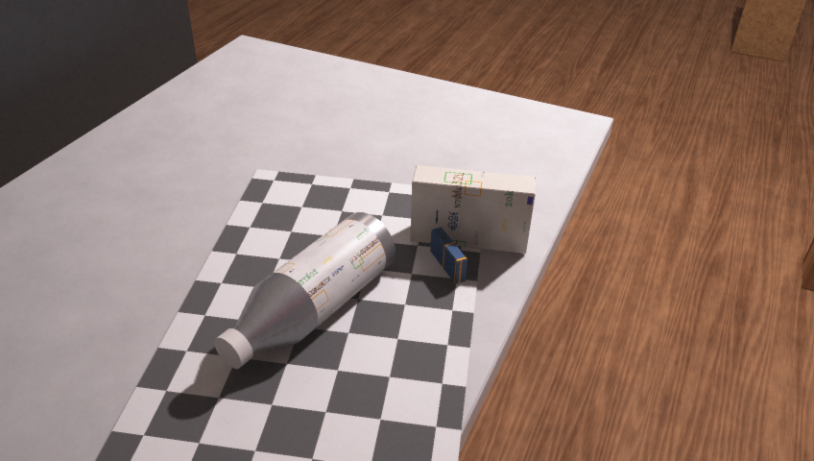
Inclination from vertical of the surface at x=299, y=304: 41 deg
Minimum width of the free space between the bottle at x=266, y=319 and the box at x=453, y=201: 5 centimeters
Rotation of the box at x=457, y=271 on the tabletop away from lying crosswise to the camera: 65 deg
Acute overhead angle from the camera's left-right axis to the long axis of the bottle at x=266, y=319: 54 deg
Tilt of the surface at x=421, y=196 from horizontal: 90 deg
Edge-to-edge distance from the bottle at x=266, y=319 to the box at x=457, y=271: 5 centimeters
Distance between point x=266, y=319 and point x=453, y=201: 22 centimeters
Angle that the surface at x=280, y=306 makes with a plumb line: 50 deg
